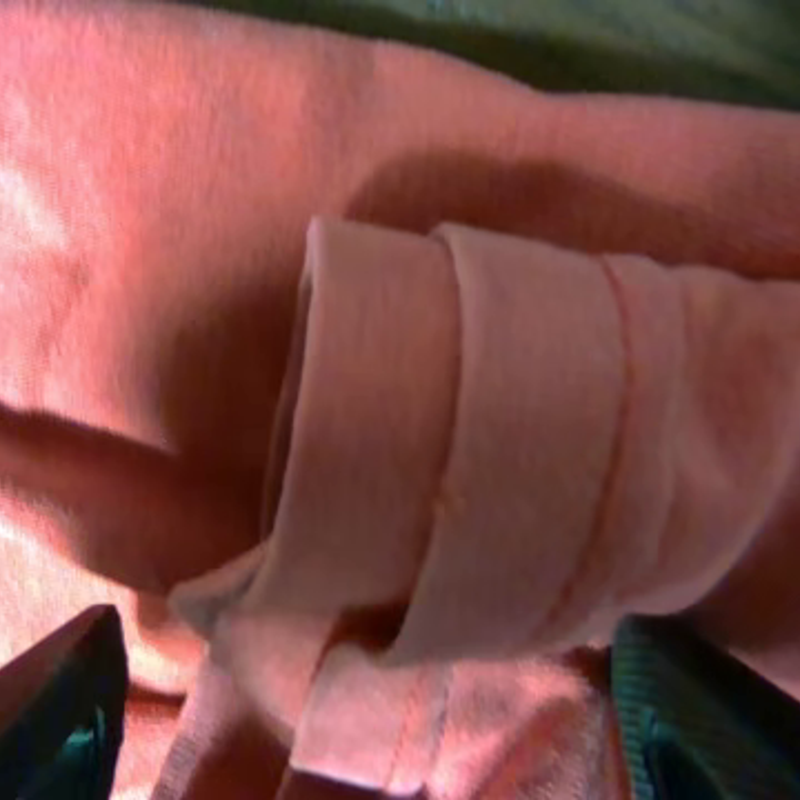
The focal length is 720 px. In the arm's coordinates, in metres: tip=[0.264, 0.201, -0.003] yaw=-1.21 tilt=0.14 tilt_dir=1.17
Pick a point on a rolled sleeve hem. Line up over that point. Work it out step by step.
Rolled sleeve hem: at (485, 445)
Where the gripper would land: (365, 661)
Offset right in the picture ≈ 0.013 m
Offset up in the picture ≈ 0.038 m
Picture right, in the arm's axes = (cos(yaw), sin(yaw)) = (cos(-1.21), sin(-1.21)) = (0.353, -0.936)
Picture up, in the arm's axes = (-sin(yaw), cos(yaw)) = (0.936, 0.353)
Move = offset right × picture right + offset up × picture up = 0.013 × (0.353, -0.936) + 0.038 × (0.936, 0.353) = (0.040, 0.001) m
Target = tip + move = (0.264, 0.201) + (0.040, 0.001) = (0.304, 0.202) m
Distance to move = √(0.040² + 0.001²) = 0.040 m
Lined up before the move (within 0.02 m)? 0.040 ≥ 0.02, so no
